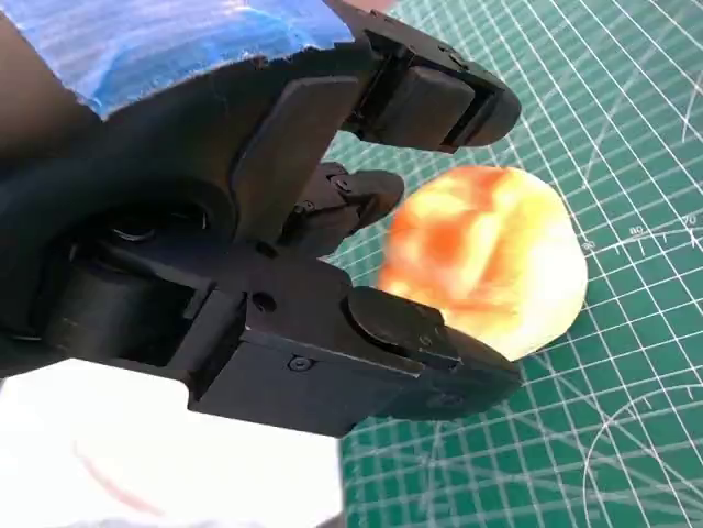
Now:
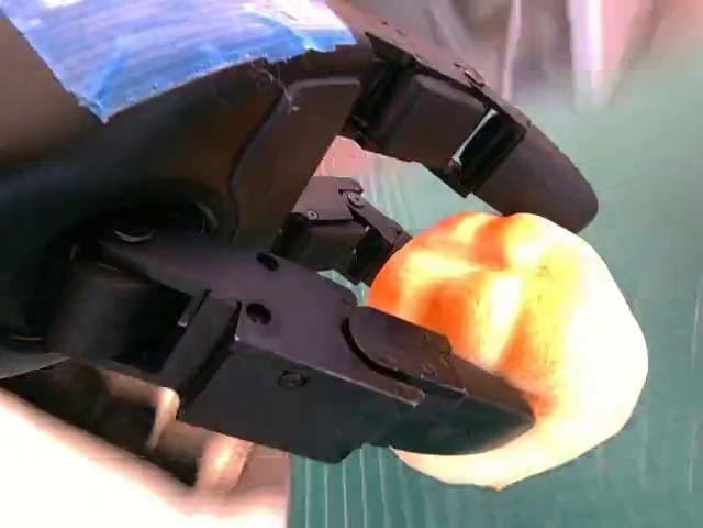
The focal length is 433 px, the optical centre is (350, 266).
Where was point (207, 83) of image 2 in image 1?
on the gripper
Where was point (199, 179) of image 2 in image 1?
on the gripper
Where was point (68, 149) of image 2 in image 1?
on the gripper
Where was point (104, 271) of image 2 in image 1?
on the gripper
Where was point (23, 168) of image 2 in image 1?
on the gripper
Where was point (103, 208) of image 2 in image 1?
on the gripper
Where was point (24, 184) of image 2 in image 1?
on the gripper
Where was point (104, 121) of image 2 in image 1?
on the gripper
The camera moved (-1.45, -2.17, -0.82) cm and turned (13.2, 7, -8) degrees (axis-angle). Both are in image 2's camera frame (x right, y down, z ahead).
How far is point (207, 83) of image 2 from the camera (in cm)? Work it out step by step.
Same point in image 1: it moves with the camera, so can't triangulate
Estimated depth ≈ 5.5 cm
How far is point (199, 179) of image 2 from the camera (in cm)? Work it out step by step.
Same point in image 1: it moves with the camera, so can't triangulate
Estimated depth ≈ 6.4 cm
